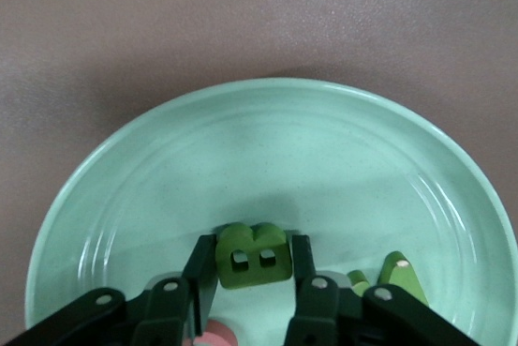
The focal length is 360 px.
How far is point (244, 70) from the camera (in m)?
0.153
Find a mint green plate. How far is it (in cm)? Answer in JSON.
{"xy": [326, 160], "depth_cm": 15.6}
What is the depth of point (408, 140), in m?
0.143
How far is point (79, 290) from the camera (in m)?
0.155
